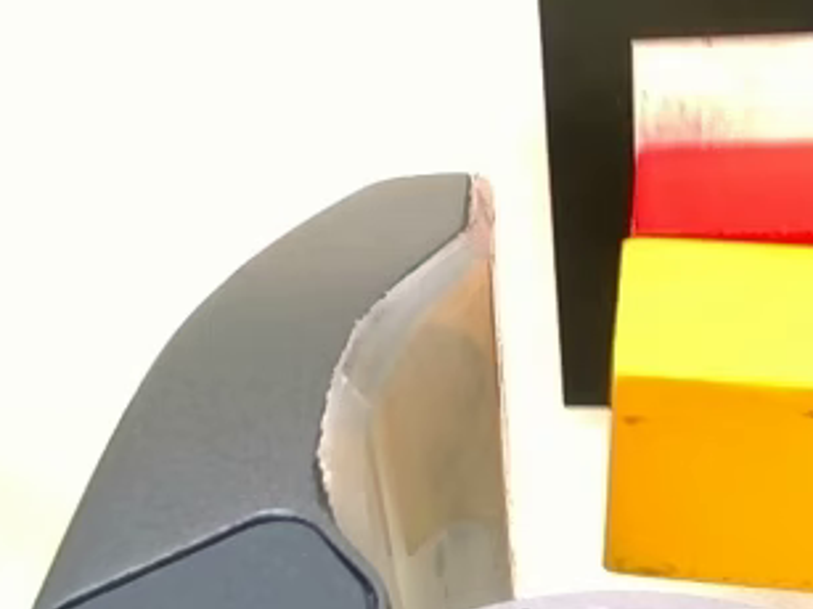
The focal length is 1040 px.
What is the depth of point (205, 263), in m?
0.245
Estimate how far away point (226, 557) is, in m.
0.071
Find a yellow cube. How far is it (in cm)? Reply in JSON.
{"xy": [758, 366], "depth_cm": 14.7}
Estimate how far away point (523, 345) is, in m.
0.242
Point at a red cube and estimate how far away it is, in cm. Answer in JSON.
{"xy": [721, 189], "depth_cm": 19.3}
